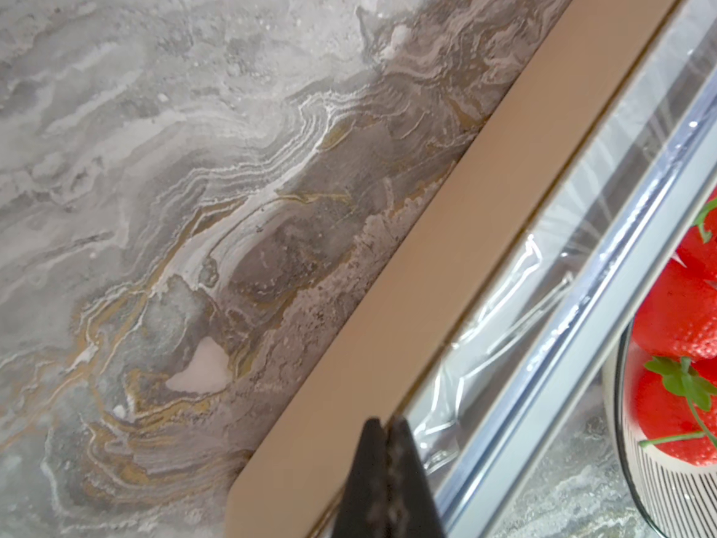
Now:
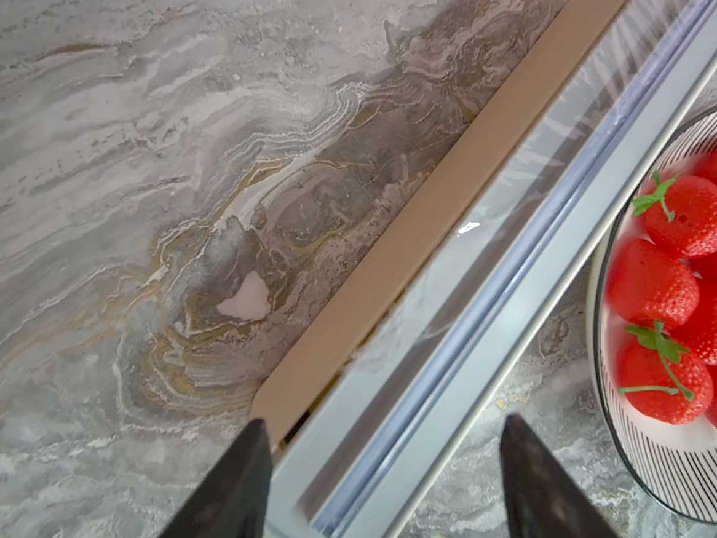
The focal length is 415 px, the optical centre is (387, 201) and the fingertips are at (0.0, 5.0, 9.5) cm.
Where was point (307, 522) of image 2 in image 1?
out of view
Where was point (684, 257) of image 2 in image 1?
out of view
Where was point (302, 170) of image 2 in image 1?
[260, 209]
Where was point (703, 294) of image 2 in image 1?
out of view
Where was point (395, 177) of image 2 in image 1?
[377, 206]
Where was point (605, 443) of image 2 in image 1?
[613, 466]
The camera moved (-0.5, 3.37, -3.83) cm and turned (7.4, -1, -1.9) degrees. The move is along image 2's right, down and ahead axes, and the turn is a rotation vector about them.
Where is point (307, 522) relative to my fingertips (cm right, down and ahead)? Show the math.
Same point in image 1: out of view, so can't triangulate
Estimated depth ≈ 12.7 cm
Right of the camera ≈ -2.5 cm
Down from the camera ≈ 9.2 cm
Offset = (right, down, depth) - fingertips = (-2.5, 9.2, 12.7) - (0.0, 5.0, 9.5) = (-2.5, 4.2, 3.2) cm
Is that point where the fingertips would close? no
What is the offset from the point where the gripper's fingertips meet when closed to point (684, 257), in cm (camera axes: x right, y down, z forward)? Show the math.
Same point in image 1: out of view, so can't triangulate
Estimated depth ≈ 21.0 cm
Right of the camera ≈ 15.1 cm
Down from the camera ≈ 2.7 cm
Offset = (right, down, depth) - fingertips = (15.1, 2.7, 21.0) - (0.0, 5.0, 9.5) = (15.1, -2.3, 11.5) cm
Is that point where the fingertips would close? no
